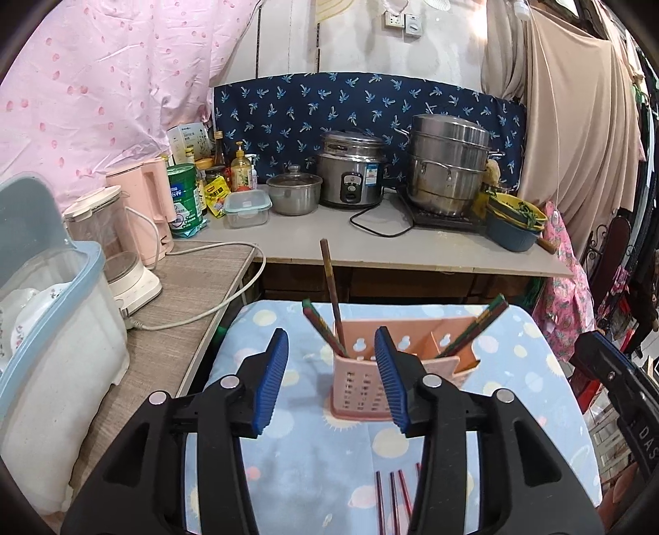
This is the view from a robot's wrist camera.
I want a half-size crop that includes the blender. Which half do I discard, right or left? -> Right.
If this photo were printed as a transparency, would the blender appear on the left or right when viewed face-up? -> Left.
